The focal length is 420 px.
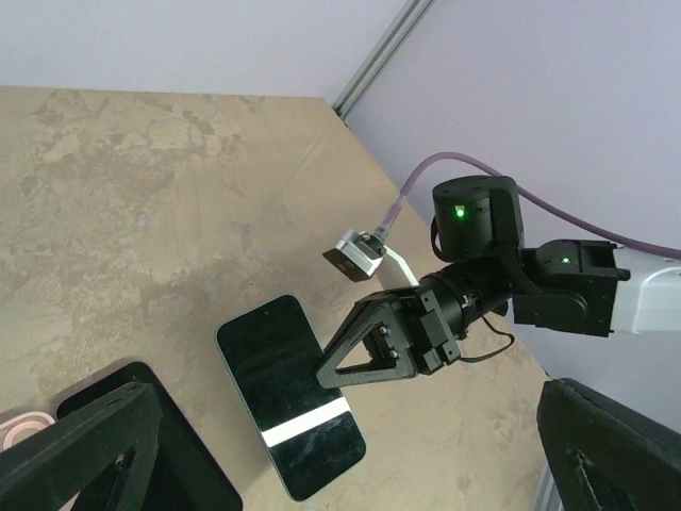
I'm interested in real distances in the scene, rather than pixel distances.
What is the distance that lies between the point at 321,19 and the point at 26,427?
2.033ft

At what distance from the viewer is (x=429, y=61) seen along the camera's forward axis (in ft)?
2.462

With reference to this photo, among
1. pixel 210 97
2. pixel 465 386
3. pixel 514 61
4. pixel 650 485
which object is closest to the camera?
pixel 650 485

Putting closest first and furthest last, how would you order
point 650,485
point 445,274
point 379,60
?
point 650,485
point 445,274
point 379,60

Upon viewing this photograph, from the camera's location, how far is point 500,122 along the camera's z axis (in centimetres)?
71.2

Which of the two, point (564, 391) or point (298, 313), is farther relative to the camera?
point (298, 313)

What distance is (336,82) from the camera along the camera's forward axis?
80.4cm

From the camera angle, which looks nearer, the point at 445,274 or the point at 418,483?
the point at 445,274

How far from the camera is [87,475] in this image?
2.80 inches

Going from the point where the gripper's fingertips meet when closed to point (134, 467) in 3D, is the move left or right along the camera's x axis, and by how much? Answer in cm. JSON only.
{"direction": "left", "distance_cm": 4.4}

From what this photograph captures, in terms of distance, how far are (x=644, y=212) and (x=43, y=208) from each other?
30.57 inches

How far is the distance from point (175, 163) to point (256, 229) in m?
0.123

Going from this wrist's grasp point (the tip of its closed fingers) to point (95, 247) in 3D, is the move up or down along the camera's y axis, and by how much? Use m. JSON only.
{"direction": "up", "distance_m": 0.042}

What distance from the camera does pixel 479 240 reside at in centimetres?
34.3

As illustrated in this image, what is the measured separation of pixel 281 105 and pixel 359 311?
48.4 cm

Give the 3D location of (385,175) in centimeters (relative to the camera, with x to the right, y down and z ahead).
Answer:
(8.3, -15.5, 78.8)

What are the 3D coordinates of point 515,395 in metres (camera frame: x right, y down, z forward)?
(0.260, 0.207, 0.618)

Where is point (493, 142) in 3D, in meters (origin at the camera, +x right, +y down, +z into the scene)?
(0.265, -0.201, 0.727)

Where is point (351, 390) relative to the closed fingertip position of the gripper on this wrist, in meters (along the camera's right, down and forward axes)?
(0.009, 0.110, 0.352)

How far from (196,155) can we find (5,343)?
0.974ft

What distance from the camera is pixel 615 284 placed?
31.0 cm

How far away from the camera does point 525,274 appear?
1.122 feet

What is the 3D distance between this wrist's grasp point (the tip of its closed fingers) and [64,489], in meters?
0.055

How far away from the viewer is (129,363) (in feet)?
1.063

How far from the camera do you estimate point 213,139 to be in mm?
553

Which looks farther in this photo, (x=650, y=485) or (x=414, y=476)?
(x=414, y=476)

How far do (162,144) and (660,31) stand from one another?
67.8 centimetres
